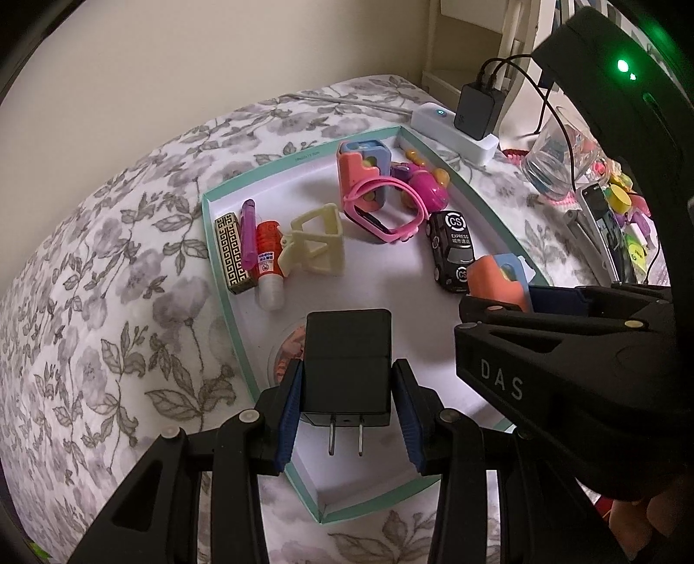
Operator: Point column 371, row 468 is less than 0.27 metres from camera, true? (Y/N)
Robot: Y
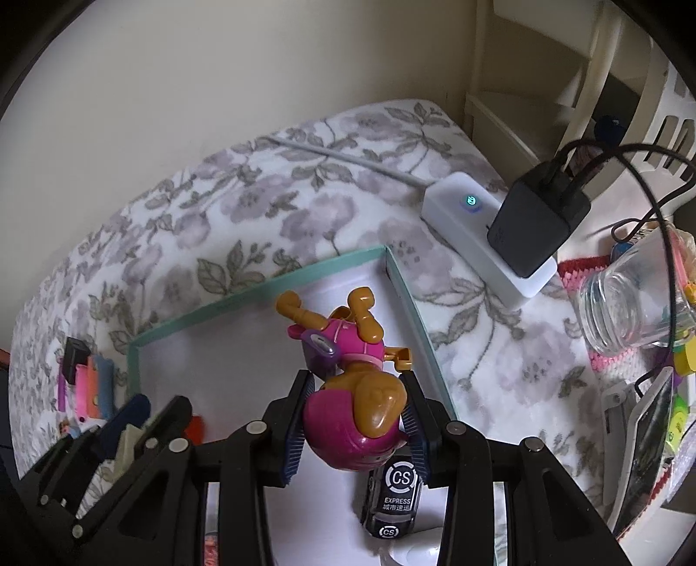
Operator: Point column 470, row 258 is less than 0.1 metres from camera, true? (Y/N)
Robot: N
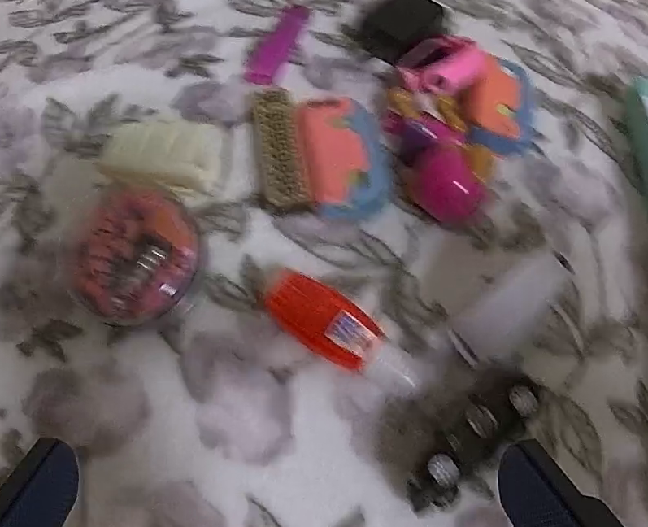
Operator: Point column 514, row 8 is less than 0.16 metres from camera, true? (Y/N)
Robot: N
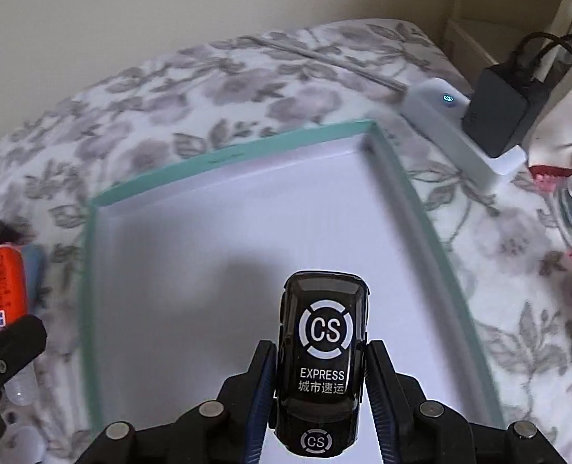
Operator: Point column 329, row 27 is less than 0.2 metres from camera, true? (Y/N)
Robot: N
